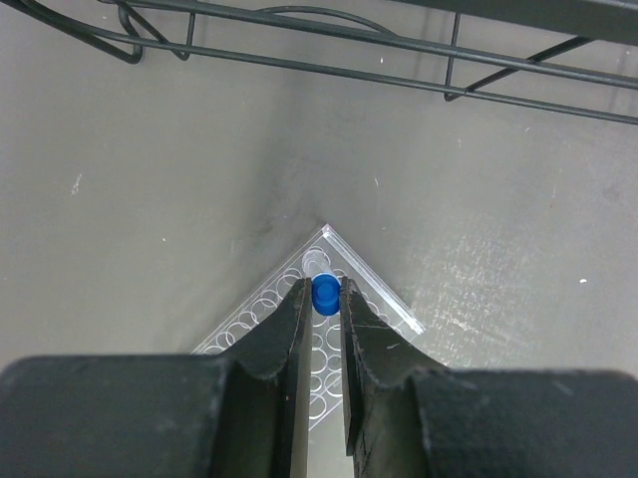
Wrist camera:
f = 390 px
what depth is the surface at (124,94) at
Report lengths in m. Round it. -> 0.22 m.
Based on this photo, what's the distance between the surface at (459,134) and the surface at (124,94), in m? Round it. -> 0.19 m.
Is the surface at (1,336) less than 0.38 m out from the lens? -> Yes.
What is the depth value of the surface at (459,134), in m? Round it. -> 0.23 m.
does the surface at (296,170) exceed 0.13 m in distance from the camera -> Yes.
Now find how far the surface at (296,170) is from the surface at (526,138). Report lengths in m. Round it. -> 0.14 m.
Is distance camera to the surface at (182,244) smaller than 0.45 m? -> Yes.
